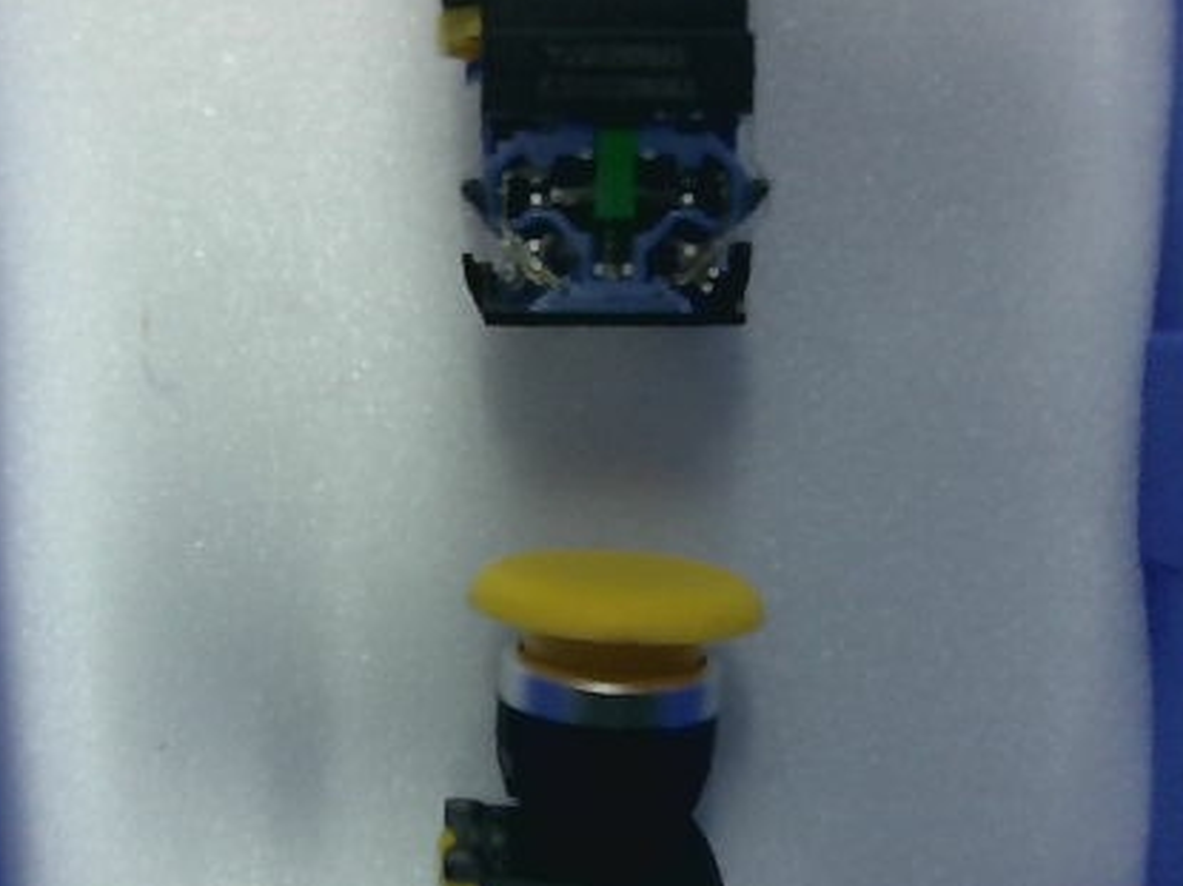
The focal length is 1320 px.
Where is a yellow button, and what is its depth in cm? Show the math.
Position in the image: (568, 593)
Edges: (471, 589), (762, 605)
Apparent size = sqrt((762 - 471)^2 + (605 - 589)^2) = 291 px
True size: about 4.0 cm
Depth = focal length * true size / apparent size = 1320 * 4.0 / 291 = 18.1 cm
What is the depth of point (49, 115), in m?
0.18
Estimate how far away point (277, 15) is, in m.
0.18
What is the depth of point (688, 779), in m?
0.17
